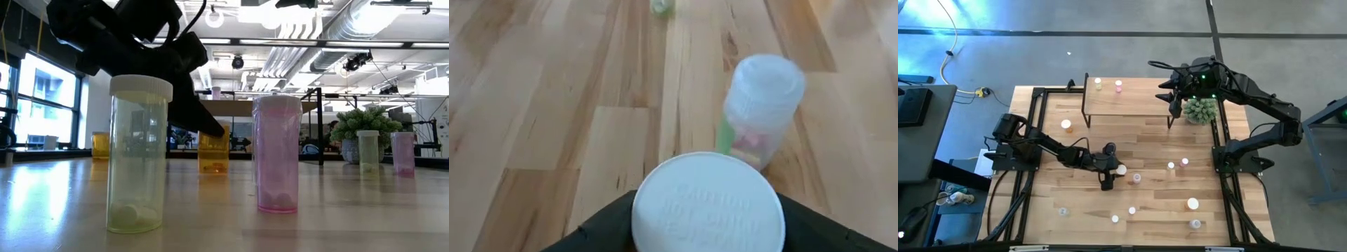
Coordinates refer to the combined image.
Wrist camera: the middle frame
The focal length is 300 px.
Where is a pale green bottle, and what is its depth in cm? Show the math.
Location: (758, 114)
Edges: (727, 94), (791, 123)
Size in the image = sqrt((791 - 727)^2 + (123 - 94)^2) = 70 px
Physical size: about 3.3 cm
Distance = focal length * physical size / size in the image = 300 * 3.3 / 70 = 14.1 cm
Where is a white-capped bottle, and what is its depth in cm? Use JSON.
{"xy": [709, 227], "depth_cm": 8.5}
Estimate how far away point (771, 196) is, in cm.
9.1
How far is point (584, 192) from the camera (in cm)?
16.3
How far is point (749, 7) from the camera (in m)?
0.269
